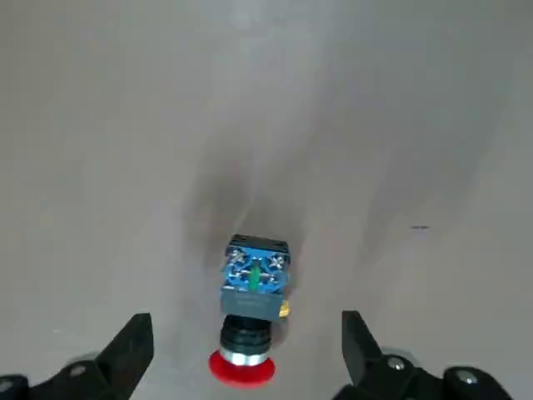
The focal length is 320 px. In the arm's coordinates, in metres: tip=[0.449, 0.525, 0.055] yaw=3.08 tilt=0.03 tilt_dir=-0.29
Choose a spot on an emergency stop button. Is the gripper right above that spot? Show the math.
Emergency stop button: at (248, 312)
Going straight down, the gripper lands at: (252, 299)
Gap right in the image ~ -0.003 m
Gap up in the image ~ -0.008 m
Image right, in the arm's axes = (cos(yaw), sin(yaw)) = (cos(3.08), sin(3.08)) = (-0.998, 0.062)
Image up, in the arm's axes = (-sin(yaw), cos(yaw)) = (-0.062, -0.998)
Move = gap right * image right + gap up * image up = -0.003 * (-0.998, 0.062) + (-0.008) * (-0.062, -0.998) = (0.003, 0.008) m
Target = tip + move = (0.449, 0.525) + (0.003, 0.008) = (0.452, 0.533) m
Length of the move = sqrt(0.003**2 + 0.008**2) = 0.009 m
Lined up (within 0.02 m)? 0.009 < 0.02, so yes
